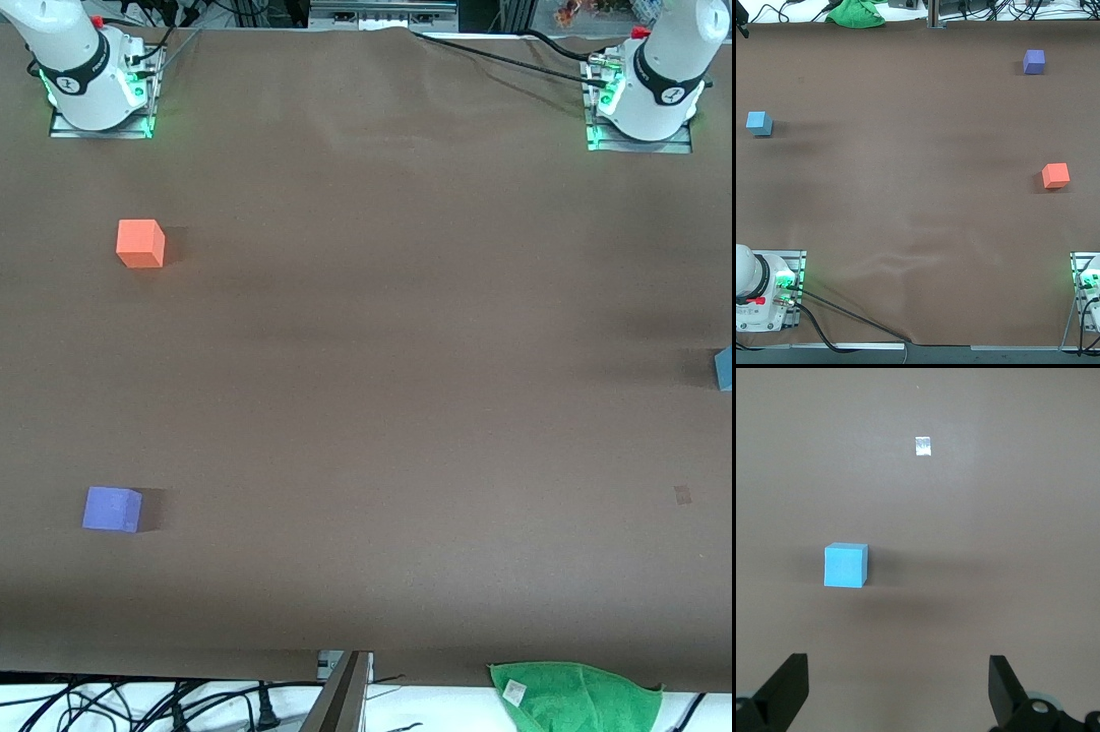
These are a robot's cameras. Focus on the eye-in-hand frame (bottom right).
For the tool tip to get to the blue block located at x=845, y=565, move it 10.4 cm left, 0.3 cm up and 31.3 cm forward.
